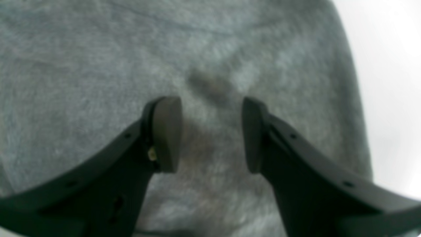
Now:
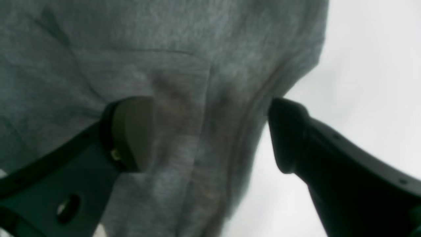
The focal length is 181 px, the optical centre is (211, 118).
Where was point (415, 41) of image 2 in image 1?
out of view
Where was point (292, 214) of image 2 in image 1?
out of view
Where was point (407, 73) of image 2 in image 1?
out of view
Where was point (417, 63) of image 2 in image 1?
out of view
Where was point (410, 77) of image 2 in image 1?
out of view
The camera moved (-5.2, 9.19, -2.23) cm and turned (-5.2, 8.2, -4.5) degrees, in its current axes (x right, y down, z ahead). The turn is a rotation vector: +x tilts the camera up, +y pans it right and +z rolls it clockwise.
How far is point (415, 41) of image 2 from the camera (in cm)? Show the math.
Same point in image 1: out of view, so can't triangulate
Estimated depth ≈ 17.8 cm
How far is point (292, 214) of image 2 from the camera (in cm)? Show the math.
Same point in image 1: out of view, so can't triangulate
Estimated depth ≈ 19.5 cm
